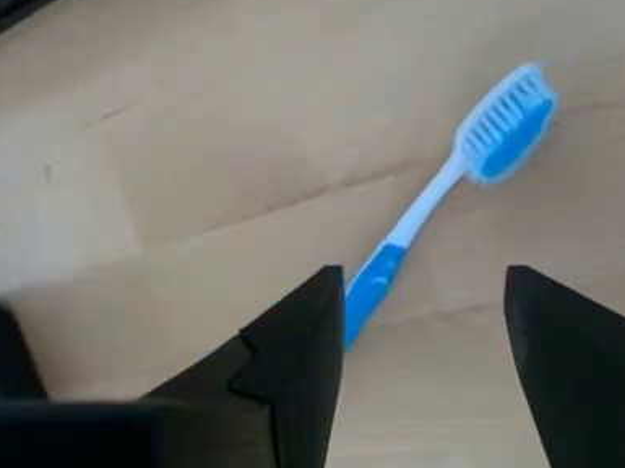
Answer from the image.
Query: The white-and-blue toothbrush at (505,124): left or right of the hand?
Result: right
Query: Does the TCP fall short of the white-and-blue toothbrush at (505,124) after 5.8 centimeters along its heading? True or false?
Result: False
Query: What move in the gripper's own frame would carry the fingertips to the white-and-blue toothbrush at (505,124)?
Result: 2.1 centimeters right, 2.7 centimeters up, 3.5 centimeters forward
